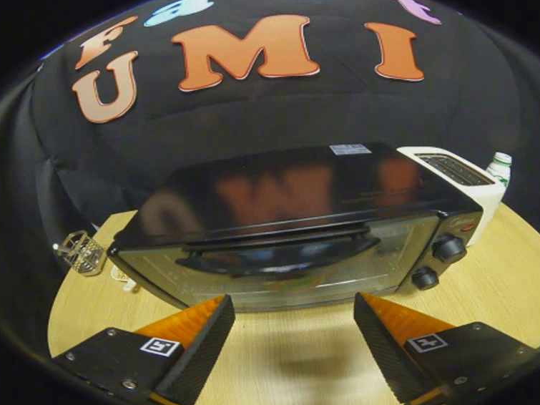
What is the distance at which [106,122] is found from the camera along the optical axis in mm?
580

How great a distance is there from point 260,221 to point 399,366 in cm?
16.0

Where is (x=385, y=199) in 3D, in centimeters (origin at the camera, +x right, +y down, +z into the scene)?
(10.5, -0.5, 19.6)

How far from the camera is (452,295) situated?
0.253 m

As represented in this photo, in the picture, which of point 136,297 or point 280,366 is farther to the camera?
point 136,297

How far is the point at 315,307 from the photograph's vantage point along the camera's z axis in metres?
0.295

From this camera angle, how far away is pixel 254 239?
0.184 m

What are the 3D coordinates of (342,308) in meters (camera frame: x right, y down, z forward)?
(0.101, 0.171, 0.286)

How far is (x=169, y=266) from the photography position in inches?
8.16

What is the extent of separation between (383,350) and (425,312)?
25.8 cm

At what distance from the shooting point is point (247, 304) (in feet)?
0.920

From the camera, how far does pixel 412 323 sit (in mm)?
84

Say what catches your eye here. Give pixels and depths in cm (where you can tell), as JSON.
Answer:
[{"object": "dark bar handle", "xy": [280, 254], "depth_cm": 17.9}, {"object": "wooden table", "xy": [515, 268]}, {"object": "toaster oven", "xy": [295, 228], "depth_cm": 18.1}]

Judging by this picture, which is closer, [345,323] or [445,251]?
[445,251]

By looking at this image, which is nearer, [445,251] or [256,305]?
[445,251]

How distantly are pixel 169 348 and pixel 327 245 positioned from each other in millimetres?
142

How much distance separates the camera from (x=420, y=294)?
0.275m

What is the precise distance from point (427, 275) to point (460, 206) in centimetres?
11.1
